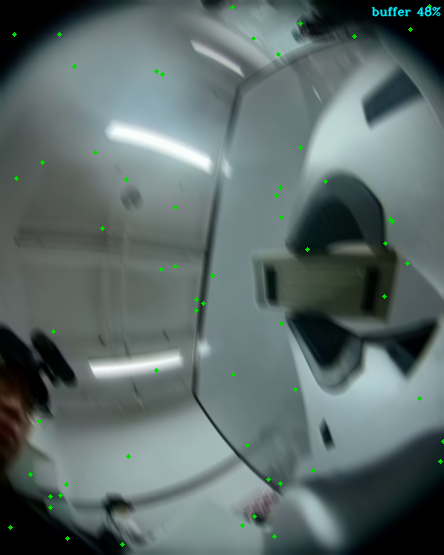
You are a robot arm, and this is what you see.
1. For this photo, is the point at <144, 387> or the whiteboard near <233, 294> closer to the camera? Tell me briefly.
Should be the whiteboard near <233, 294>.
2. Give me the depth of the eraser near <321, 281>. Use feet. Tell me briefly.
Approximately 0.3 ft.
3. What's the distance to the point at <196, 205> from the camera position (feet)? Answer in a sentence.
The camera is 6.7 ft from the point at <196, 205>.
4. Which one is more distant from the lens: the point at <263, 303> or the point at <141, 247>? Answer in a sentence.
That's the point at <141, 247>.
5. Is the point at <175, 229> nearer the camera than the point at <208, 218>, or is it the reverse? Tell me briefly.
The point at <175, 229>, I think.
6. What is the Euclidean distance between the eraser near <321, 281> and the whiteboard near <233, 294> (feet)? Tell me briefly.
approx 0.6 ft
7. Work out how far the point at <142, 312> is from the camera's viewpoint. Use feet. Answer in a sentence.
It's 5.7 ft away.
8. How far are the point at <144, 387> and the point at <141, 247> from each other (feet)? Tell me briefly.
Looks like 7.8 ft.
